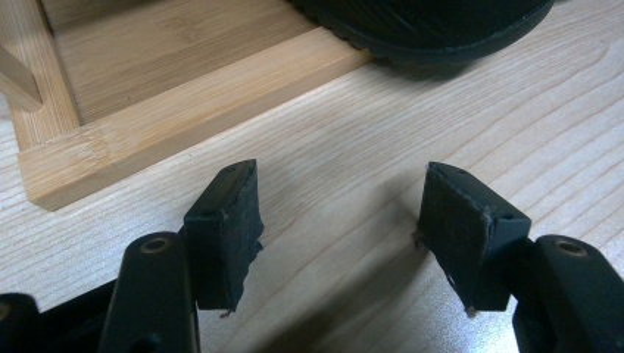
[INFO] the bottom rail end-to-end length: 0.12 m.
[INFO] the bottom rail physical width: 0.02 m.
